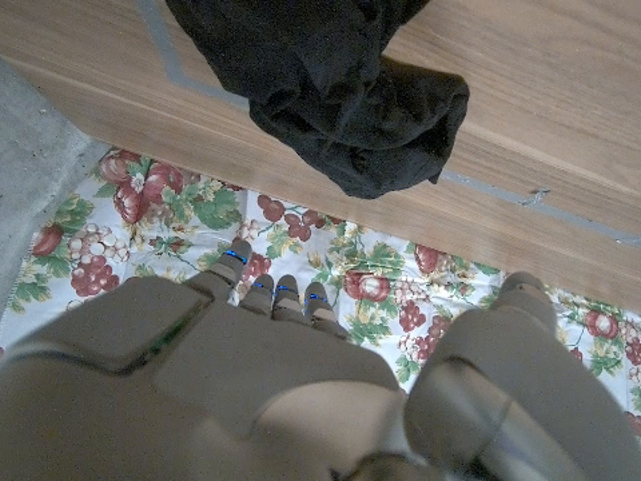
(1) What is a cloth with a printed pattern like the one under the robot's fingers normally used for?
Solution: Covering a table
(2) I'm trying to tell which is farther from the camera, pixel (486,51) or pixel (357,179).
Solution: Pixel (357,179).
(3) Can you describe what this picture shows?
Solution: A grey robot hand reaches over a white cloth printed with red fruit and green leaves, next to a wood-grain surface with a crumpled black piece of fabric on it.
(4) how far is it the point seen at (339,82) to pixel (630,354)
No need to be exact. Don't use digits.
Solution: Ninety centimetres.
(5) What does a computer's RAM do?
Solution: It temporarily holds the data and programs the computer is currently using.
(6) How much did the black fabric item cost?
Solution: I can't tell its price from the photo.
